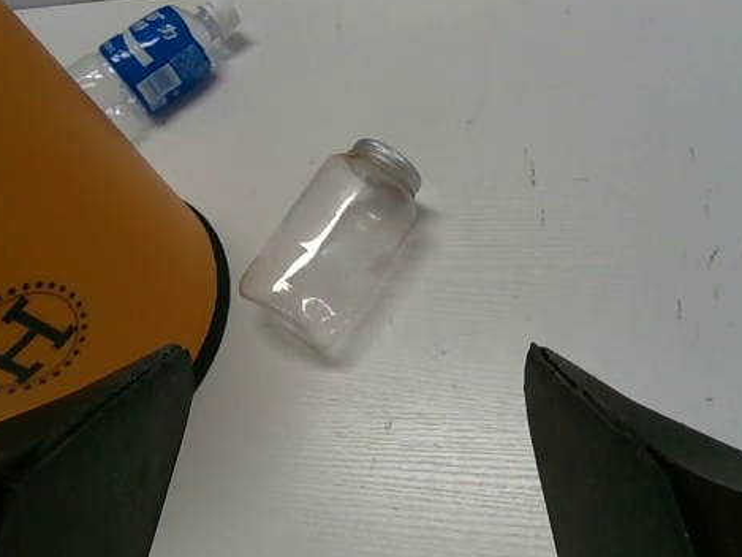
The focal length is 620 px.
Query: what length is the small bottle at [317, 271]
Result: Around 12.7 centimetres, longest side.
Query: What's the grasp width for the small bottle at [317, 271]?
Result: Close to 7.6 centimetres.
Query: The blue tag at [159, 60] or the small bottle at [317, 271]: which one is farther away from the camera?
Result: The blue tag is farther.
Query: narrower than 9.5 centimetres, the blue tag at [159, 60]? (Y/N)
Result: Y
